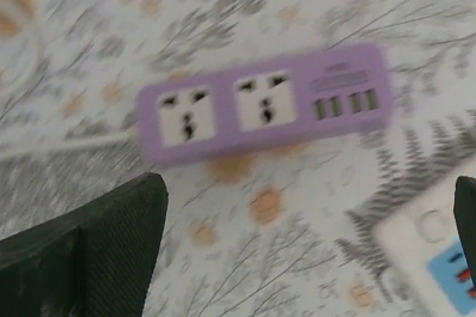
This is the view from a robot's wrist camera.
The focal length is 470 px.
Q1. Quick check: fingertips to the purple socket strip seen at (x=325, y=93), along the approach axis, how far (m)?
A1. 0.117 m

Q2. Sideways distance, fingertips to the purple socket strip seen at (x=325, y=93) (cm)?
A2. right: 1.1 cm

